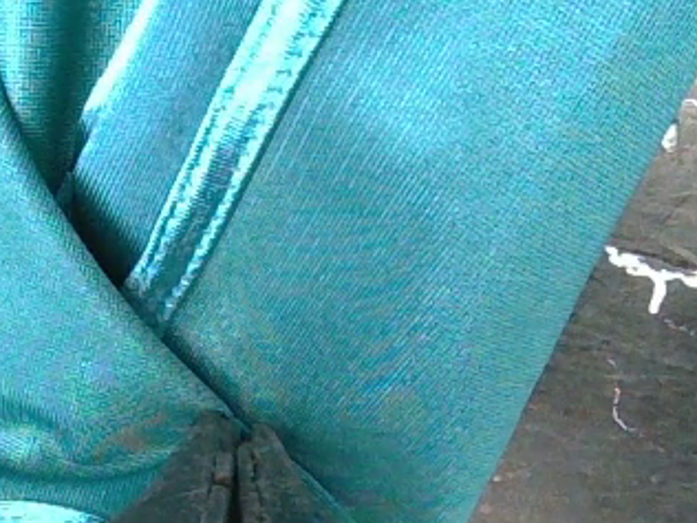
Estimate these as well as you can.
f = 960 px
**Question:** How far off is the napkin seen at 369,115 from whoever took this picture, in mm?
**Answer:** 123mm.

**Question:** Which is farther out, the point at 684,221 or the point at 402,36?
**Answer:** The point at 684,221.

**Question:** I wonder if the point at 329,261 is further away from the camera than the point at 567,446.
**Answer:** No.

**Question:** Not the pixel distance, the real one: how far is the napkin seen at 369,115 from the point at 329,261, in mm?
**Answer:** 20mm.

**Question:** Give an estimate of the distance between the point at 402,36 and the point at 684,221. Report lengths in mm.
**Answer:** 51mm.

